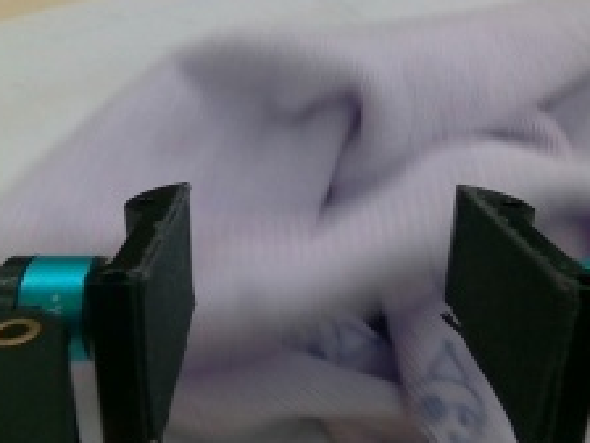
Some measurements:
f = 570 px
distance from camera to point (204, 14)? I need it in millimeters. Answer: 285
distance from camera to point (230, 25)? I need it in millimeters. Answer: 282
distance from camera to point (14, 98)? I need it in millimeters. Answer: 230
